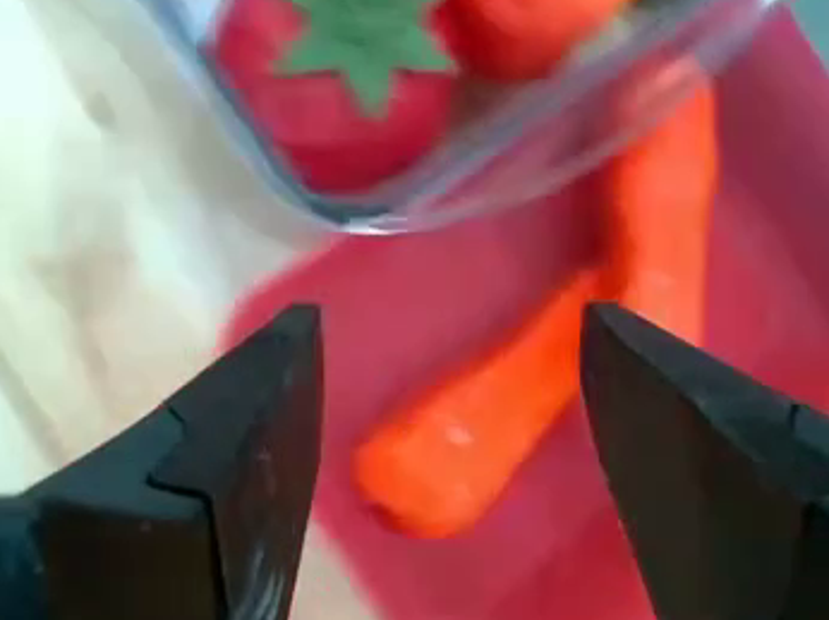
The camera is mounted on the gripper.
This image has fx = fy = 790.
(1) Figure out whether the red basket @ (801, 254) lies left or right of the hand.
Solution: Right for the red basket @ (801, 254).
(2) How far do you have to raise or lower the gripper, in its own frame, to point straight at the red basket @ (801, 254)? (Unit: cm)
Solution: Move the gripper 5.1 cm down.
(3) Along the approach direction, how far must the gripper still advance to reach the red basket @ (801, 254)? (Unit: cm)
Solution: Approx. 14.1 cm.
